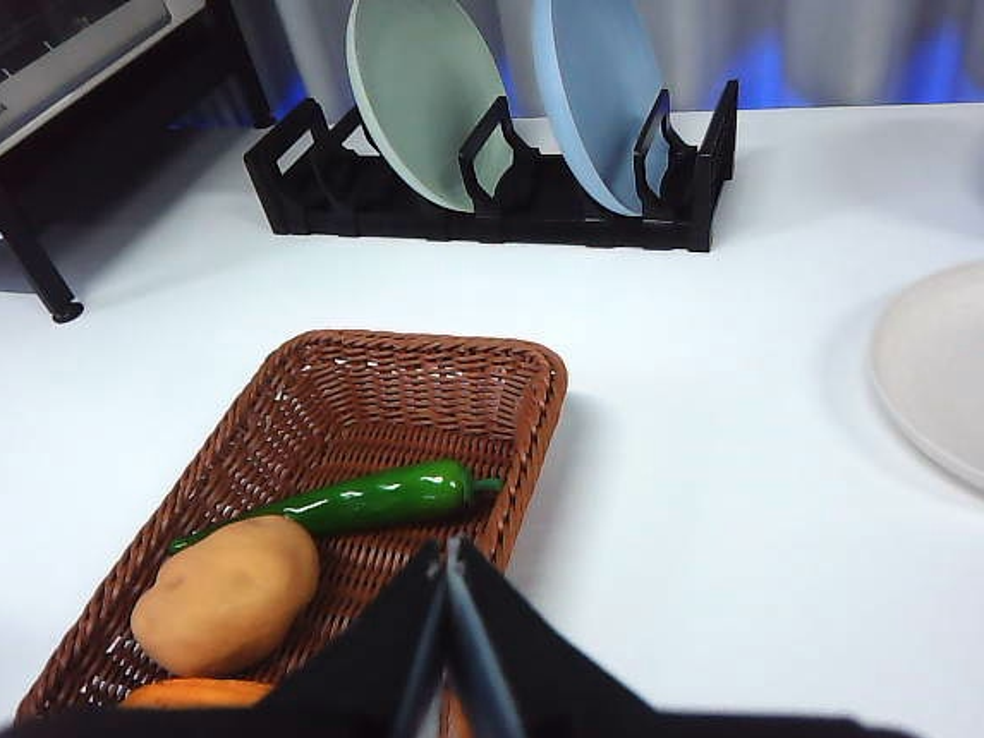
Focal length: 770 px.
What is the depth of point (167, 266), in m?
0.730
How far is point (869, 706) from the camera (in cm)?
33.3
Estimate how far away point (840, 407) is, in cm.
45.2
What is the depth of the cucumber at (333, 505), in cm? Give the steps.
Actual size ≈ 2.8 cm
Opposite edges: (330, 486), (338, 535)
Size in the image = √((338 − 330)² + (535 − 486)²) = 50 px
Depth = focal length × actual size ÷ size in the image = 770 × 2.8 ÷ 50 = 43.1 cm
